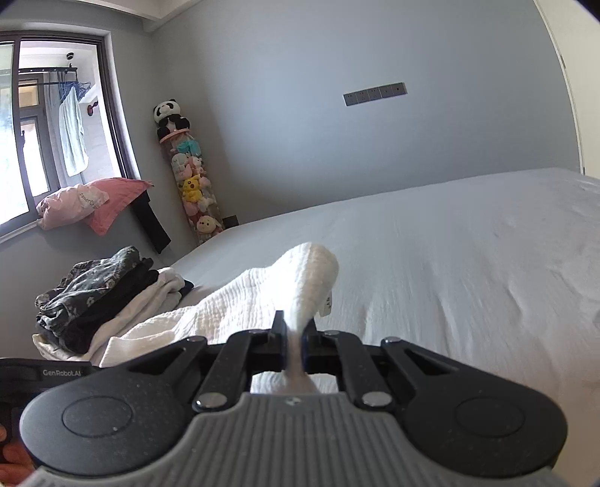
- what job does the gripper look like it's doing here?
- It seems to be handling laundry on a bed, probably folding or stacking clothes.
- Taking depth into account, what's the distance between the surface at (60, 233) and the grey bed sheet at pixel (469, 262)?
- I'd say 1.76 meters.
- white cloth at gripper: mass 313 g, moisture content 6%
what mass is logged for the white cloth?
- The white cloth's mass is logged as 313 g.
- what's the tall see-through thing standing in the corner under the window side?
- It's a clear tube-shaped holder filled with stuffed toys.
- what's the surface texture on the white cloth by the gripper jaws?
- bumpy, waffle-like
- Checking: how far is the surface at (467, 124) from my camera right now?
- Looks like 1.49 meters.
